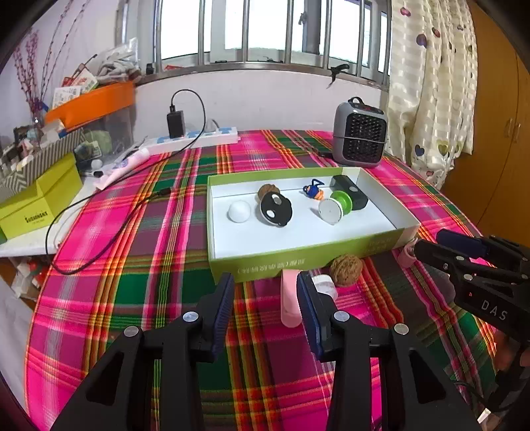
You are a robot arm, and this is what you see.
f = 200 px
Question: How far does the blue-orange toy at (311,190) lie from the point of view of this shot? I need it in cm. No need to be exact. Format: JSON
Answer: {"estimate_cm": 27}

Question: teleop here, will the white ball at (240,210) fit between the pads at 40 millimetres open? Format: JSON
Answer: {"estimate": true}

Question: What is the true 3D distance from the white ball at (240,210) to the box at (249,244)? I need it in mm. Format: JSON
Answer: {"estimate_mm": 41}

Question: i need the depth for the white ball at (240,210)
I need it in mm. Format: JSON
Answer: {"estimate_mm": 228}

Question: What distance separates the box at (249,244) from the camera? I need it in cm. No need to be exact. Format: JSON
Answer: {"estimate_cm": 21}

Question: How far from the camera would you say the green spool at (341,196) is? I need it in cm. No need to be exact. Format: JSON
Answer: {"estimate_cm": 24}

